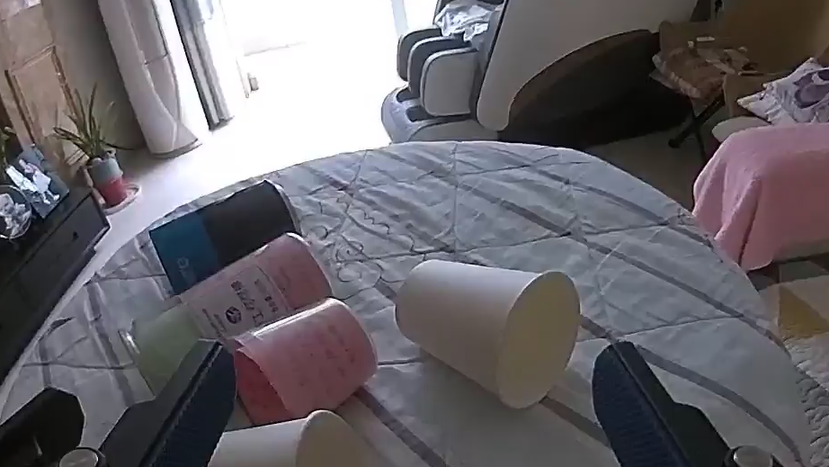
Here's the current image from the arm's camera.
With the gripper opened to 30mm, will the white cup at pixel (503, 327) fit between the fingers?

no

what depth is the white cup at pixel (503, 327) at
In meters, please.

Maybe 0.253m.

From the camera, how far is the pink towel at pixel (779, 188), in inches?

The depth is 27.7in.

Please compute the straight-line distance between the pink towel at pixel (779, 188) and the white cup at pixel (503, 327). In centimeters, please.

Just about 68.3cm.

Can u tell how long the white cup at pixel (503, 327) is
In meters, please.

0.101m.

